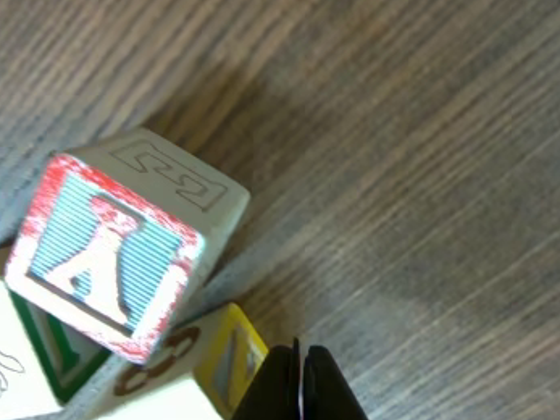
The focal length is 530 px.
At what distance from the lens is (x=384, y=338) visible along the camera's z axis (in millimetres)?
120

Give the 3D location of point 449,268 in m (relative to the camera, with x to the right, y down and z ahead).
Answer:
(0.037, 0.013, 0.112)

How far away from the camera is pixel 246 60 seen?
0.107m

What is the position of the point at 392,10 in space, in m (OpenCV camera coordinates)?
(0.022, -0.039, 0.099)

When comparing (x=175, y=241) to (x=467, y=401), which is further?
(x=467, y=401)

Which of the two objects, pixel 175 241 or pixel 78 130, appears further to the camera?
pixel 78 130

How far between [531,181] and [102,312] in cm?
8.6

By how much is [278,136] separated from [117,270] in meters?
0.042

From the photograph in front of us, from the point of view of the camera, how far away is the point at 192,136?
0.114m

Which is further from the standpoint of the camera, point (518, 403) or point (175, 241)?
point (518, 403)

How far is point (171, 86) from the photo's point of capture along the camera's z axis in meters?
0.112

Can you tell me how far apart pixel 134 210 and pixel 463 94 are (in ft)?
0.217

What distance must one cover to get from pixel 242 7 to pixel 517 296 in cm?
8.4

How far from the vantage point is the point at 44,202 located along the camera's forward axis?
0.091 meters

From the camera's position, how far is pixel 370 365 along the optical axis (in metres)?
0.123

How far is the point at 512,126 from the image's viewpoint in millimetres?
101

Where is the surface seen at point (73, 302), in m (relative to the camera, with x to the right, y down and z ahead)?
(-0.037, 0.016, 0.096)

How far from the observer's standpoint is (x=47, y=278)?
0.096 metres

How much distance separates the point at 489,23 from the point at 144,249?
0.076 metres

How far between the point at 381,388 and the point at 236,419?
0.214ft

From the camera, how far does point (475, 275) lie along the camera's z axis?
0.112 m
